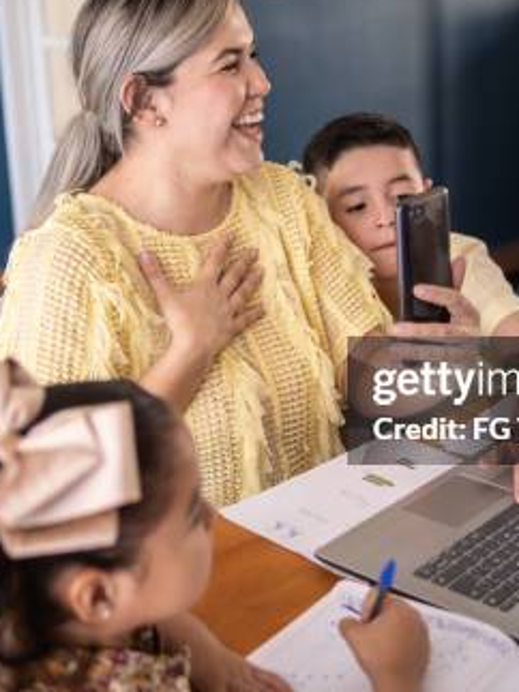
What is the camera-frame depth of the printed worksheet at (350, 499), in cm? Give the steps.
Edge pixels: (221, 514), (451, 464)
Real size across the view ≈ 25.1 cm
Size in pixels = √((451 - 221)² + (514 - 464)²) = 235 px
Focal length ≈ 1240 px
Distance = focal length · real size / size in pixels = 1240 · 25.1 / 235 = 132.4 cm
